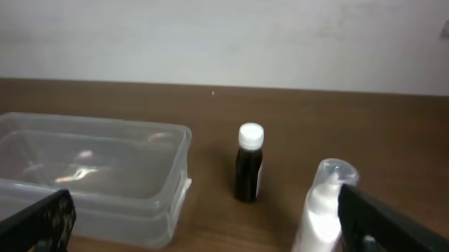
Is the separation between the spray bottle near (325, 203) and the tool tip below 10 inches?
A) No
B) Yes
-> B) Yes
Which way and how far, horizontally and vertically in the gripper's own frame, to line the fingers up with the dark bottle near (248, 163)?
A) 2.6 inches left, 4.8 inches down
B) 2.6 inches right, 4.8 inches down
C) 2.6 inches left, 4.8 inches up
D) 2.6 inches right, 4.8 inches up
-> B) 2.6 inches right, 4.8 inches down
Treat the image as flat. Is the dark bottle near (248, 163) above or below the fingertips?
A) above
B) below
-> A) above
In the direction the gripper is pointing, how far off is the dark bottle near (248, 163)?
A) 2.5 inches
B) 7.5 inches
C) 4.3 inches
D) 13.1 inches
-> B) 7.5 inches
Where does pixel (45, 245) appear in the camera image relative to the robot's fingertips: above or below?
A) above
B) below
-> B) below
